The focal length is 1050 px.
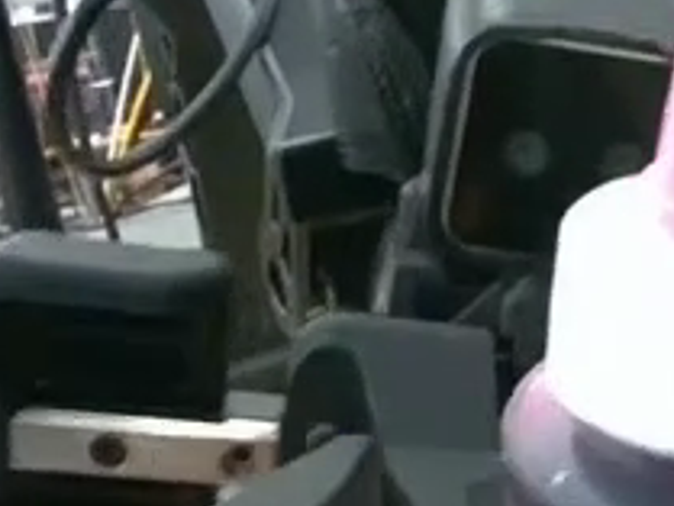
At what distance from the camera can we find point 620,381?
80 mm

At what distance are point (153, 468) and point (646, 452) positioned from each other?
0.352 feet

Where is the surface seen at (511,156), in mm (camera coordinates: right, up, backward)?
(30, 17, -179)

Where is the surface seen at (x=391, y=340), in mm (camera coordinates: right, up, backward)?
(8, -13, -155)

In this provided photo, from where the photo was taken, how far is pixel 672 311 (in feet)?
0.251

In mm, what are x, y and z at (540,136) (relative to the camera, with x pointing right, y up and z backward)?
(35, 20, -177)

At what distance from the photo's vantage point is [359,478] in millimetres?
97

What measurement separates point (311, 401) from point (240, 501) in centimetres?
7.2

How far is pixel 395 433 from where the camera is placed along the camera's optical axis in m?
0.144

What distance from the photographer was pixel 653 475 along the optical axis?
0.081 meters

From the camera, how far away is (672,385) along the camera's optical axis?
78mm

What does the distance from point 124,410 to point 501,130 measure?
7.7 centimetres

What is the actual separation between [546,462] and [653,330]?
1.6 centimetres

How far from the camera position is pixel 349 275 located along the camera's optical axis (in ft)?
0.992

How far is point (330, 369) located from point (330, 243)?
144 mm

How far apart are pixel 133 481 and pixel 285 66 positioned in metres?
0.187

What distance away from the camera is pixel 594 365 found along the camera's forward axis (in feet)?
0.270

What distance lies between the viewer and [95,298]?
17.2 centimetres
